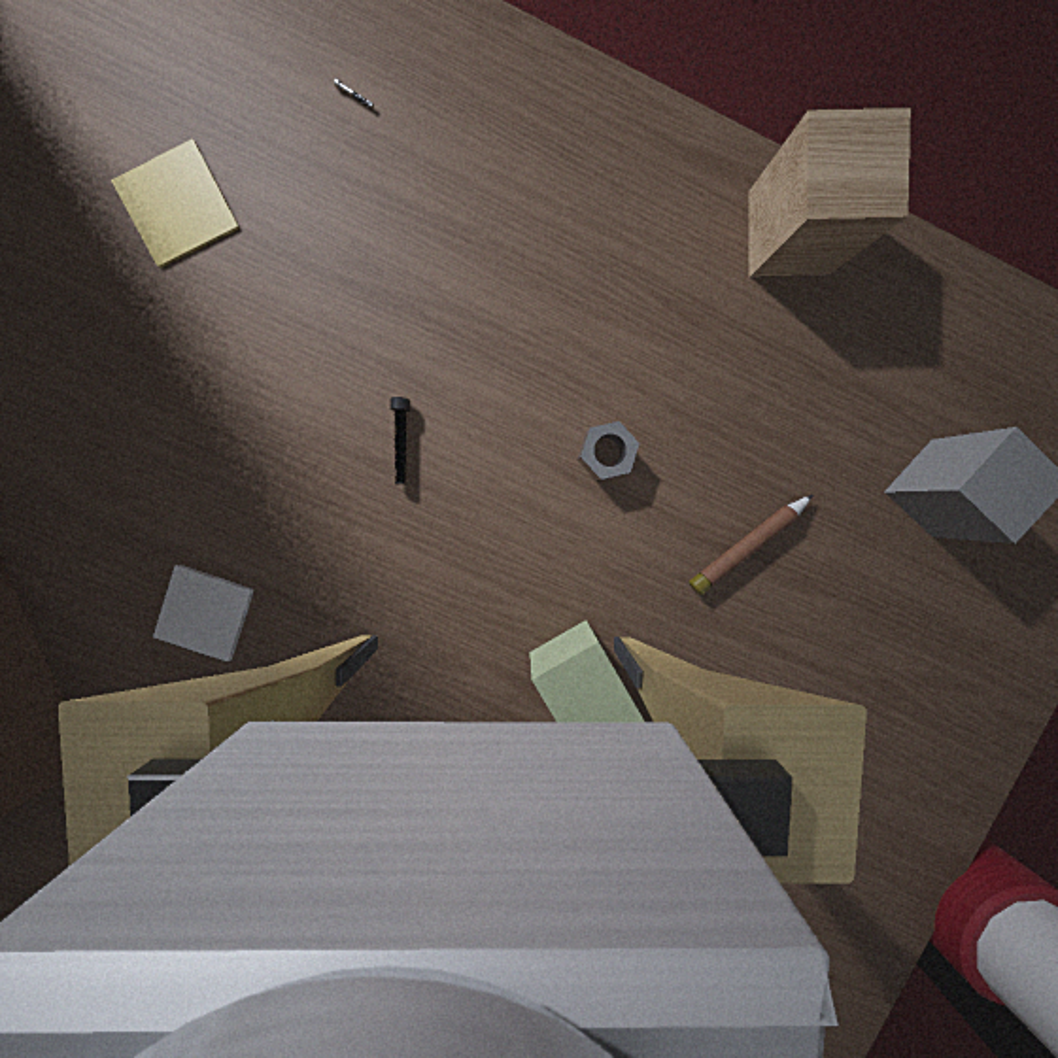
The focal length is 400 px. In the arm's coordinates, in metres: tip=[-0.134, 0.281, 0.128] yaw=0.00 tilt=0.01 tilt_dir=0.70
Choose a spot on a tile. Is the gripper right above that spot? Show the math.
Tile: pixel (203, 613)
Going straight down, the gripper lands at: (505, 588)
Offset right in the picture ≈ -0.197 m
Offset up in the picture ≈ -0.016 m
Picture right, in the arm's axes = (cos(yaw), sin(yaw)) = (cos(0.00), sin(0.00)) = (1.000, 0.000)
Picture up, in the arm's axes = (-sin(yaw), cos(yaw)) = (0.000, 1.000)
Move = offset right × picture right + offset up × picture up = -0.197 × (1.000, 0.000) + (-0.016) × (0.000, 1.000) = (-0.197, -0.016) m
New position = tip + move = (-0.134, 0.281) + (-0.197, -0.016) = (-0.331, 0.265) m
Distance to move = √((-0.197)² + (-0.016)²) = 0.198 m
Lined up (within 0.02 m)? 0.198 ≥ 0.02, so no
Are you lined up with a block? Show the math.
Block: pixel (580, 681)
Going straight down, the gripper lands at: (505, 588)
Offset right in the picture ≈ 0.045 m
Offset up in the picture ≈ -0.044 m
Picture right, in the arm's axes = (cos(yaw), sin(yaw)) = (cos(0.00), sin(0.00)) = (1.000, 0.000)
Picture up, in the arm's axes = (-sin(yaw), cos(yaw)) = (0.000, 1.000)
Move = offset right × picture right + offset up × picture up = 0.045 × (1.000, 0.000) + (-0.044) × (0.000, 1.000) = (0.045, -0.044) m
New position = tip + move = (-0.134, 0.281) + (0.045, -0.044) = (-0.089, 0.237) m
Distance to move = √(0.045² + (-0.044)²) = 0.063 m
Lined up (within 0.02 m)? 0.063 ≥ 0.02, so no
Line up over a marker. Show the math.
Marker: pixel (747, 546)
Going straight down, the gripper lands at: (505, 588)
Offset right in the picture ≈ 0.155 m
Offset up in the picture ≈ 0.031 m
Picture right, in the arm's axes = (cos(yaw), sin(yaw)) = (cos(0.00), sin(0.00)) = (1.000, 0.000)
Picture up, in the arm's axes = (-sin(yaw), cos(yaw)) = (0.000, 1.000)
Move = offset right × picture right + offset up × picture up = 0.155 × (1.000, 0.000) + 0.031 × (0.000, 1.000) = (0.155, 0.031) m
New position = tip + move = (-0.134, 0.281) + (0.155, 0.031) = (0.021, 0.312) m
Distance to move = √(0.155² + 0.031²) = 0.158 m
Lined up already (within 0.02 m)? 0.158 ≥ 0.02, so no
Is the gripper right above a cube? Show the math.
Cube: pixel (830, 191)
Going straight down, the gripper lands at: (505, 588)
Offset right in the picture ≈ 0.166 m
Offset up in the picture ≈ 0.218 m
Picture right, in the arm's axes = (cos(yaw), sin(yaw)) = (cos(0.00), sin(0.00)) = (1.000, 0.000)
Picture up, in the arm's axes = (-sin(yaw), cos(yaw)) = (0.000, 1.000)
Move = offset right × picture right + offset up × picture up = 0.166 × (1.000, 0.000) + 0.218 × (0.000, 1.000) = (0.166, 0.218) m
New position = tip + move = (-0.134, 0.281) + (0.166, 0.218) = (0.032, 0.499) m
Distance to move = √(0.166² + 0.218²) = 0.274 m
Lined up (within 0.02 m)? 0.274 ≥ 0.02, so no
